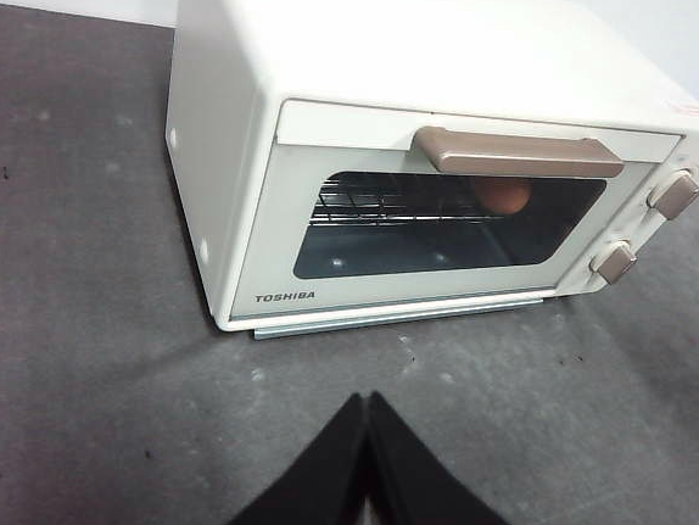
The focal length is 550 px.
Which sits closer to the camera, the spot at column 457, row 122 or the spot at column 677, row 355, in this frame? Answer: The spot at column 457, row 122 is closest.
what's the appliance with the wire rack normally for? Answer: toasting and heating food
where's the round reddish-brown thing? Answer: inside the toaster oven
Tell me if the spot at column 664, row 433 is farther away than the spot at column 392, row 85. True or false? Answer: true
Could you estimate how far the oven near column 445, row 165 is from the camera? Use centimetres. Answer: Close to 27.5 cm.
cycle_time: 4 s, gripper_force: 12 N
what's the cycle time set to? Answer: The cycle time is 4 s.
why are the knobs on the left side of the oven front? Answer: they're on the right side
